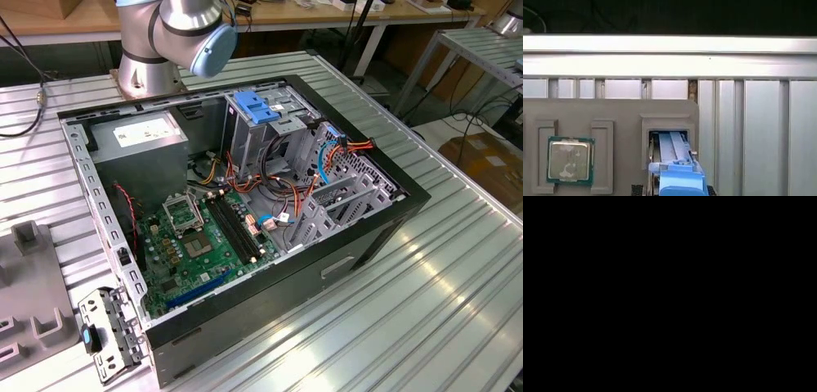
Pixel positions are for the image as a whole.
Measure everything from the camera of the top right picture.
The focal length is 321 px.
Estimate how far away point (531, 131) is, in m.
0.26
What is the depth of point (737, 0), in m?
1.11
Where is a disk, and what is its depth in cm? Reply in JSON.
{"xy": [680, 188], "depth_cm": 13.1}
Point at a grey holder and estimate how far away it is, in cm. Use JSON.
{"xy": [560, 108], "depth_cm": 26.4}
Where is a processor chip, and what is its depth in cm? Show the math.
Position in the image: (569, 160)
Endpoints: (547, 159), (593, 161)
Span in pixels = sqrt((593 - 547)**2 + (161 - 159)**2) = 46 px
Actual span ~ 3.6 cm
Depth = focal length * actual span / span in pixels = 321 * 3.6 / 46 = 25.1 cm
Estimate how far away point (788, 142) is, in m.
0.28
